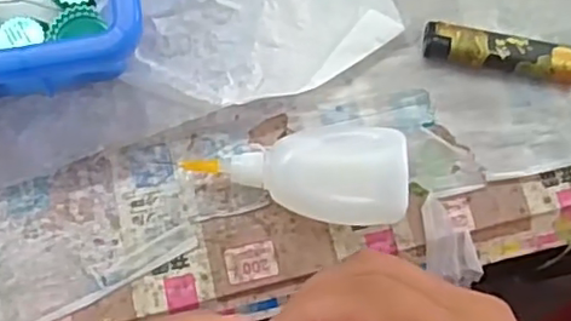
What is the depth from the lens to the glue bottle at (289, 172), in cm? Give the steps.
Edges: (182, 167), (409, 167)
True size parallel to the image plane ≈ 10.6 cm
Size in pixels = 409 - 182 = 227 px
Focal length ≈ 700 px
Distance = focal length × true size / size in pixels = 700 × 10.6 / 227 = 32.7 cm
